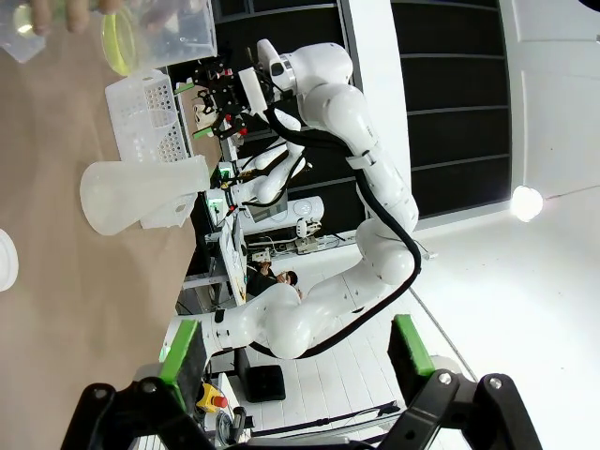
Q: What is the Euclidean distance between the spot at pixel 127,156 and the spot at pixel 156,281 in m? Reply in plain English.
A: The distance of the spot at pixel 127,156 from the spot at pixel 156,281 is about 0.23 m.
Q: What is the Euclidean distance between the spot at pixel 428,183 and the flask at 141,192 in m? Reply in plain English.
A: The distance of the spot at pixel 428,183 from the flask at 141,192 is about 5.42 m.
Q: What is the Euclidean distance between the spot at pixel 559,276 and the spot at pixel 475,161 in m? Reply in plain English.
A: The distance of the spot at pixel 559,276 from the spot at pixel 475,161 is about 2.44 m.
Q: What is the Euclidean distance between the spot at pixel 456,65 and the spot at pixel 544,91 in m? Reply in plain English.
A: The distance of the spot at pixel 456,65 from the spot at pixel 544,91 is about 1.61 m.
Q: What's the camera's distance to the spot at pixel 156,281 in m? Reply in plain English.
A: The spot at pixel 156,281 appears at a camera distance of 0.59 m.
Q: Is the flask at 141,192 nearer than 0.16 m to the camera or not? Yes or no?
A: no
